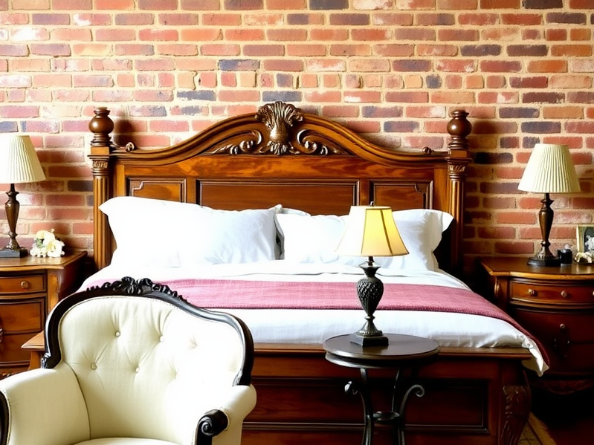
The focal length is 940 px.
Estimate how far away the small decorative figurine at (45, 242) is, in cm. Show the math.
Endpoints: (29, 249), (64, 249)
Real size ≈ 19.3 cm
Apparent size = 64 - 29 = 35 px
Depth = focal length * real size / apparent size = 940 * 19.3 / 35 = 518.3 cm
